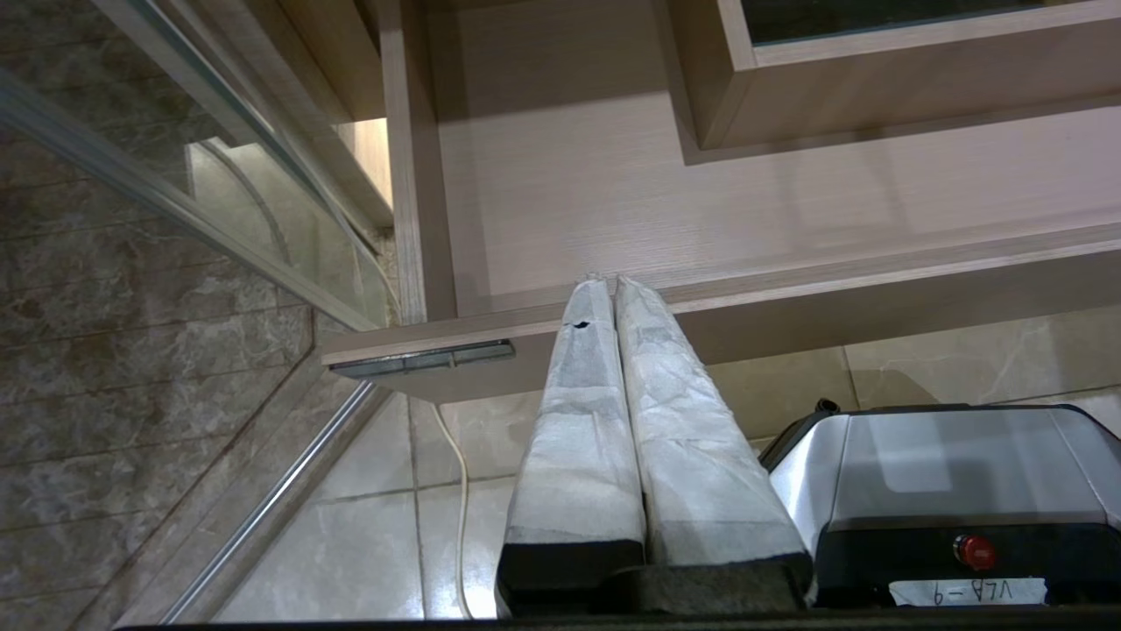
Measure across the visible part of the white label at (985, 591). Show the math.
Physical span ≈ 12.3 cm
Edges: (891, 593), (1046, 590)
Span in the image = sqrt((1046 - 891)^2 + (593 - 590)^2) = 155 px
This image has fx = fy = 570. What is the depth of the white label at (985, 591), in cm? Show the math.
Distance = focal length * physical span / span in the image = 570 * 12.3 / 155 = 45.2 cm
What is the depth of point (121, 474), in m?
0.661
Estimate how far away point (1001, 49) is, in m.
0.430
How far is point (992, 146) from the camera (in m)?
0.511
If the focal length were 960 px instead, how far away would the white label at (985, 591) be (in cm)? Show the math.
Distance = focal length * physical span / span in the image = 960 * 12.3 / 155 = 76.2 cm
